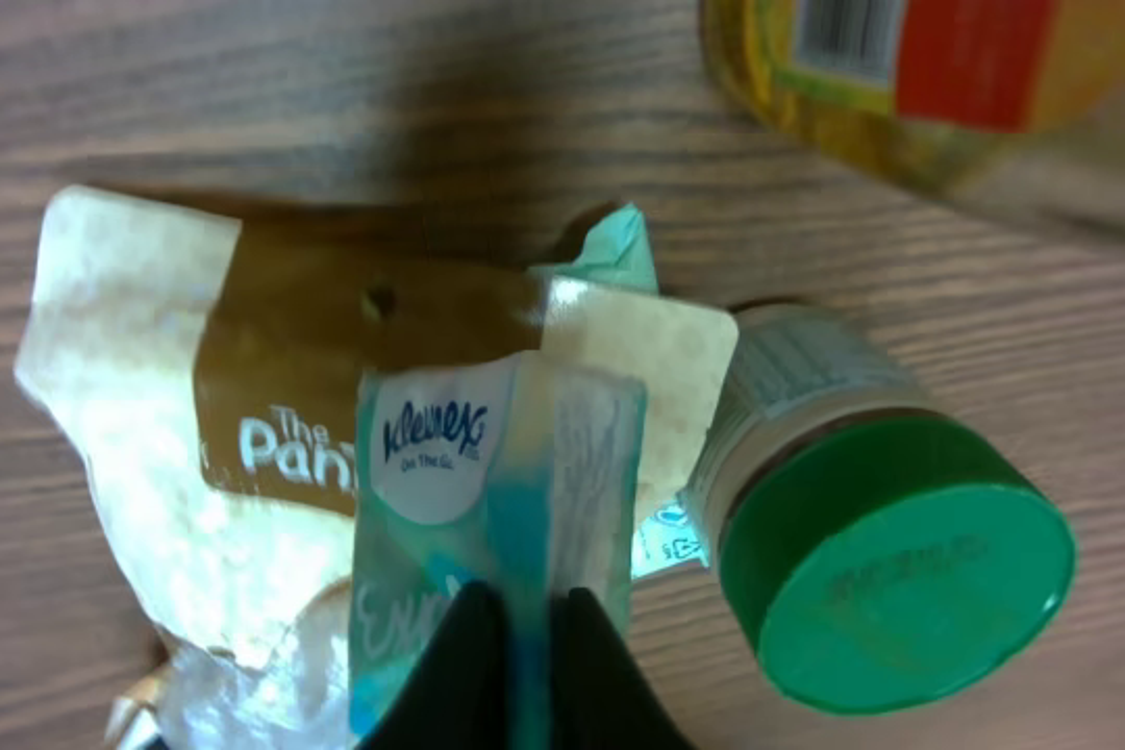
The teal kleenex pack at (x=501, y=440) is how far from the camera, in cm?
9.4 centimetres.

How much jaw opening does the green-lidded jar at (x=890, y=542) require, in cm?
About 7.8 centimetres.

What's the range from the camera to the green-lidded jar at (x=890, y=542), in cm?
Depth: 12.3 centimetres.

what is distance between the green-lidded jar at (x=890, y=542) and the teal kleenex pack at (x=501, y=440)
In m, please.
I get 0.078 metres.

